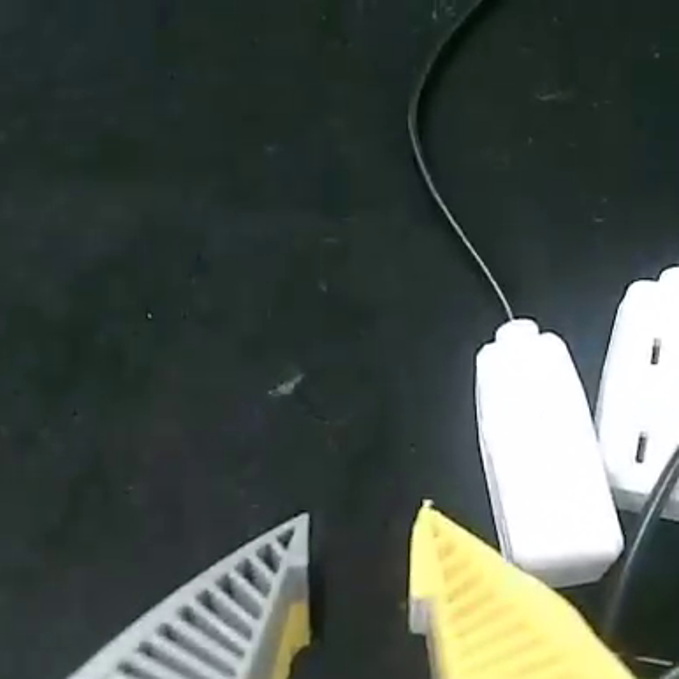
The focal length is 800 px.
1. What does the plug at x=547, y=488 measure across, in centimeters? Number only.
2.2
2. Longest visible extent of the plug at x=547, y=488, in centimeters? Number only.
5.3
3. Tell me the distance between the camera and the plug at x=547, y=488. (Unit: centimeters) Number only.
14.7
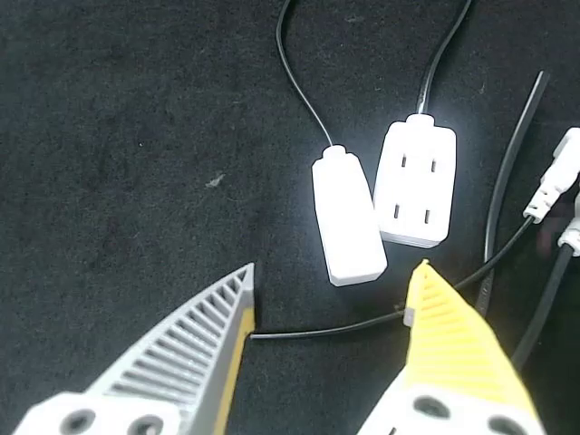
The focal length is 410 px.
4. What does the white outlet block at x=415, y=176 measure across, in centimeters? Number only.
2.9
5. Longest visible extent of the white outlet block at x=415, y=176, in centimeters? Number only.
5.5
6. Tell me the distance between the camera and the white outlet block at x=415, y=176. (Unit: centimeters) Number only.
16.0
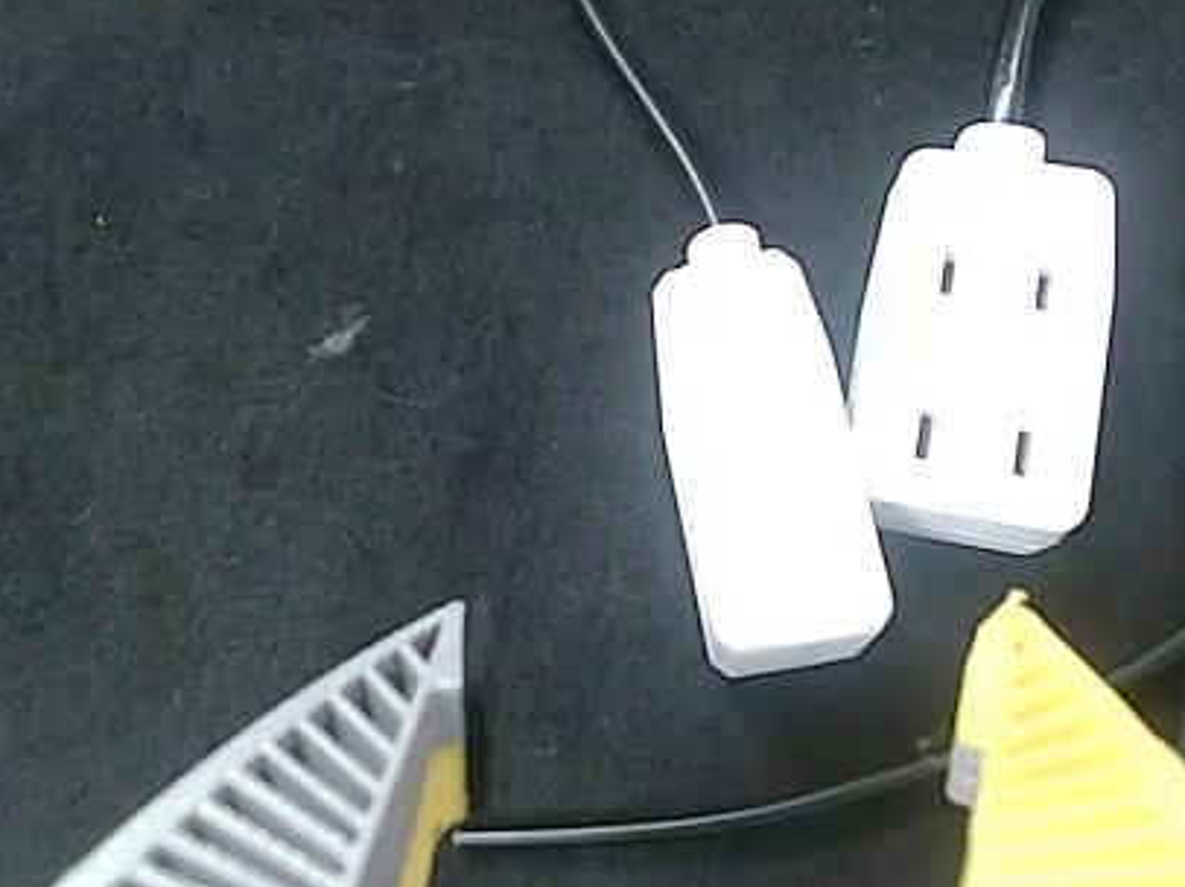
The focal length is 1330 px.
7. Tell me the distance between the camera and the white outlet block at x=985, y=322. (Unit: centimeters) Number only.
16.0
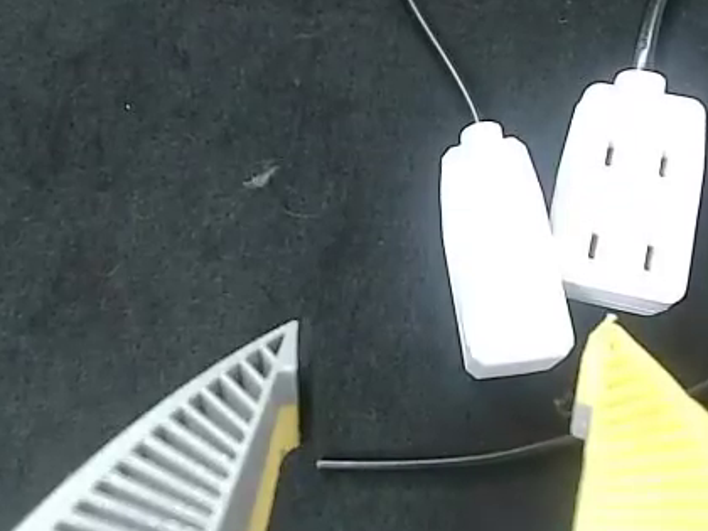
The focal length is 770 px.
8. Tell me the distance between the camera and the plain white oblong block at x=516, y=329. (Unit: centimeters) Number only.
14.9
